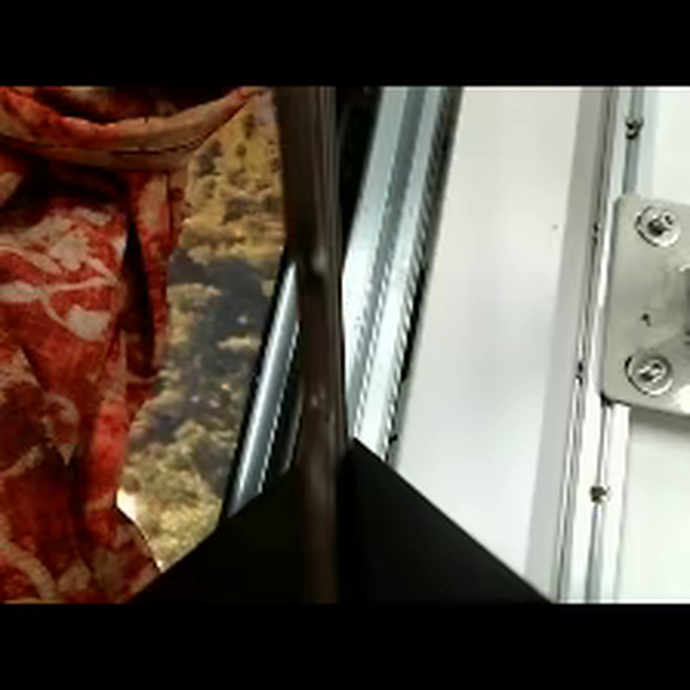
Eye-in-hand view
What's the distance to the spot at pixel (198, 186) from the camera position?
362 mm
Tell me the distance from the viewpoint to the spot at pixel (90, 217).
320 mm
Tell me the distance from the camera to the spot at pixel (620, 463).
320 mm
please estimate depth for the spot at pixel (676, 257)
342 mm
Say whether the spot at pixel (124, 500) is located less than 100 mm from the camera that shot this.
no
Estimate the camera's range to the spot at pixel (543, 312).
351 mm
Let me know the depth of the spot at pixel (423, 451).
330 mm
